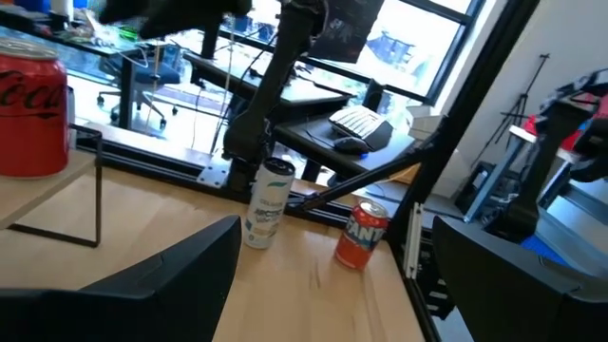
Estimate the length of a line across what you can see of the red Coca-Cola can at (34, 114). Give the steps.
Physical size ≈ 12.5 cm
Endpoints: (34, 44), (34, 177)
Apparent size = 177 - 44 = 133 px
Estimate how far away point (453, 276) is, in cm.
9.0
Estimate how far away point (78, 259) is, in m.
0.41
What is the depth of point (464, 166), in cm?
340.3
